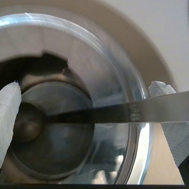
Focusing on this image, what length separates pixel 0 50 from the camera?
0.175 metres

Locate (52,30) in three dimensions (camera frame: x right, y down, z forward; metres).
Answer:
(-0.046, -0.070, 0.183)

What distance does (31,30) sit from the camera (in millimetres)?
181

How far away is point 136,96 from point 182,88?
0.051 metres

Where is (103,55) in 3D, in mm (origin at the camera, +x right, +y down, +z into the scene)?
(9, -41, 183)

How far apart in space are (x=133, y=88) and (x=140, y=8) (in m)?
0.094

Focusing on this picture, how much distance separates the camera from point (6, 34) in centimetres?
17.8

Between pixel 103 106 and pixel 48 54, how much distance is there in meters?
0.081

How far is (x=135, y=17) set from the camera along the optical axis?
198 millimetres

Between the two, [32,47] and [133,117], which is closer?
[133,117]

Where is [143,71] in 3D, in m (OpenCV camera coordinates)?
(0.048, -0.023, 0.182)

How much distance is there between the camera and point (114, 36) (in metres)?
0.186

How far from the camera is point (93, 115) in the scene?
6.62 inches

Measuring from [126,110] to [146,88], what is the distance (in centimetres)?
5.2

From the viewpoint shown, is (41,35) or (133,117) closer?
(133,117)

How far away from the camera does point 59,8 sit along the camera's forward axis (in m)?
0.189

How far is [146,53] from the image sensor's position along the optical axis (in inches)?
7.34

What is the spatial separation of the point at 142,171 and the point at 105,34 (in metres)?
0.140

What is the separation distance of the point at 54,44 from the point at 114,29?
0.216 ft

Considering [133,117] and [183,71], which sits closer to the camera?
[133,117]

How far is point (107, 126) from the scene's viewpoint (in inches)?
6.62
